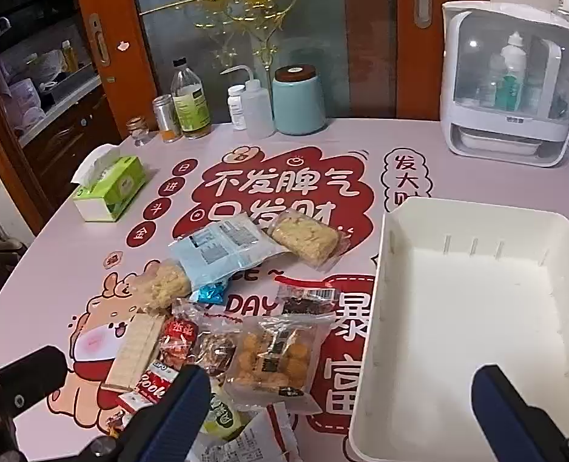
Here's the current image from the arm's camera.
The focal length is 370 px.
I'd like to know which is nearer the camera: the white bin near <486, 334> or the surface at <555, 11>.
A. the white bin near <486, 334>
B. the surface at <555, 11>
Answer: A
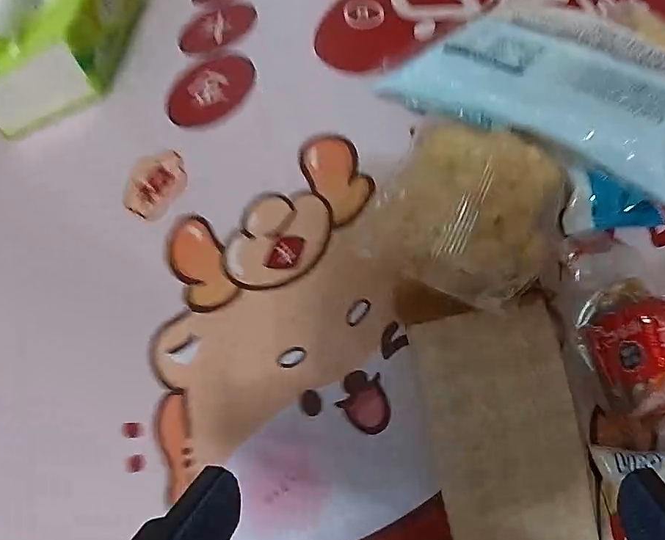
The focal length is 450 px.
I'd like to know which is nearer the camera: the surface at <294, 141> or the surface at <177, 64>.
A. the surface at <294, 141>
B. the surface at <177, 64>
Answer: A
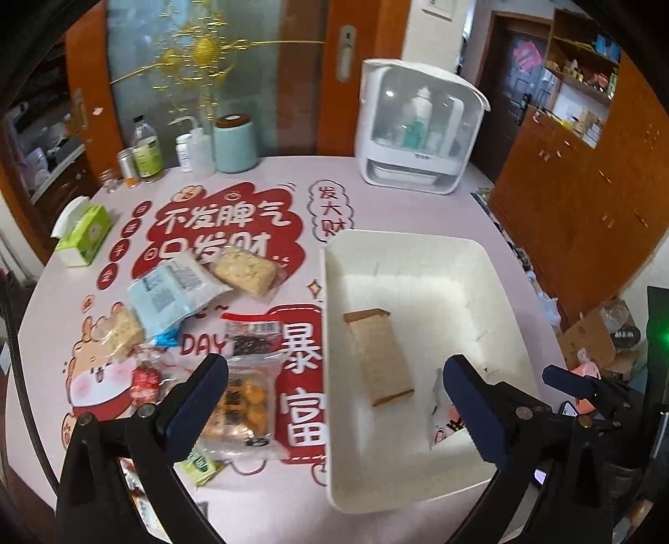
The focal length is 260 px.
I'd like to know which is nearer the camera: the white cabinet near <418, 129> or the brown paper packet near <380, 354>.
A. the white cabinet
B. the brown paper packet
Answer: B
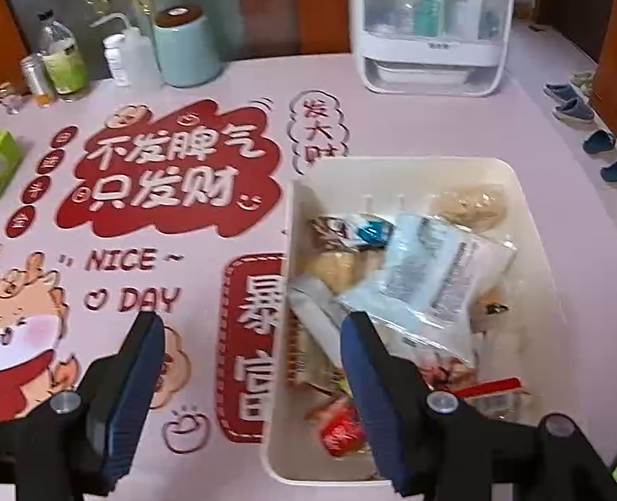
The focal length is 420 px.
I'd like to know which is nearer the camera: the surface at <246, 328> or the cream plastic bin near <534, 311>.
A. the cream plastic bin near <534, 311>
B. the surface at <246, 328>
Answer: A
